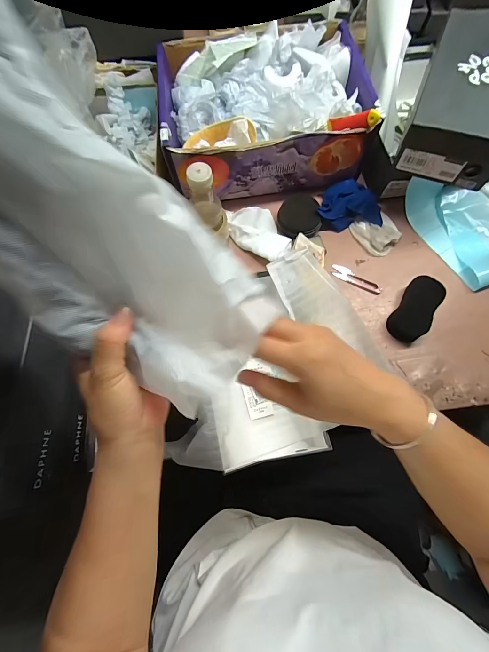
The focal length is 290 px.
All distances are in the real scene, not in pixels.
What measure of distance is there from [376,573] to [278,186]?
0.639 m

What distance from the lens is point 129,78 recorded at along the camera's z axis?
60.8 cm

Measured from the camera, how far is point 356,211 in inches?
22.89

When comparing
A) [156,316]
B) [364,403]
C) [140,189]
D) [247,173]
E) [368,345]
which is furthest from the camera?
[247,173]

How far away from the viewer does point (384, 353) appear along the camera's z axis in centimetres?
52.9

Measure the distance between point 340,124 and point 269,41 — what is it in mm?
273

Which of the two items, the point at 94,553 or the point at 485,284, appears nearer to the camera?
the point at 94,553

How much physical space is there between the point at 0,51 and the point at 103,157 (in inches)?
2.59

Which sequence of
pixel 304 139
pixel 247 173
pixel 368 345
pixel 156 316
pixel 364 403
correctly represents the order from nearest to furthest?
1. pixel 364 403
2. pixel 156 316
3. pixel 368 345
4. pixel 304 139
5. pixel 247 173

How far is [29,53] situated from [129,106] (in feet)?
1.936

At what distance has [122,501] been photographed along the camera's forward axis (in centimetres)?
23.3

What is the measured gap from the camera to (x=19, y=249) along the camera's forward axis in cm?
18.8

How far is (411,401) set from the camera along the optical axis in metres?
0.231

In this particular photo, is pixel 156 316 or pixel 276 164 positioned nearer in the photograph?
pixel 156 316

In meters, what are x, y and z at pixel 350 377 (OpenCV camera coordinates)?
(0.079, 0.038, 0.215)

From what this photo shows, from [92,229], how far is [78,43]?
1.930 feet

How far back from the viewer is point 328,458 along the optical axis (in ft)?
1.560

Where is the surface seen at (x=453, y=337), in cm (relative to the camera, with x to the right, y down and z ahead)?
(38.1, 2.1, 52.8)

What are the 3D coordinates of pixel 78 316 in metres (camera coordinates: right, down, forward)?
(-0.126, -0.007, 0.220)

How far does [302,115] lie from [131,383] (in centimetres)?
55.3

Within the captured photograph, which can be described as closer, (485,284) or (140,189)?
(140,189)

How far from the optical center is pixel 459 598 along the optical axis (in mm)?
385

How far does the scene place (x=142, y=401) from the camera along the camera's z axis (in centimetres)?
23.8
